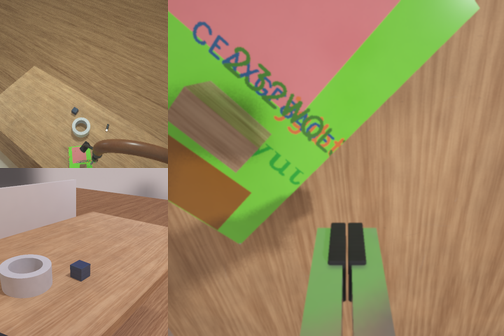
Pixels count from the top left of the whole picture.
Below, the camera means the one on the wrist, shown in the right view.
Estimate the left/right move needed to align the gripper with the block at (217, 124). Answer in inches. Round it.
left: 2 inches
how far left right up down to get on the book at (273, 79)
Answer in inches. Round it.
left: 1 inch, then up: 2 inches
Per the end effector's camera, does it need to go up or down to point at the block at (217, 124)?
up
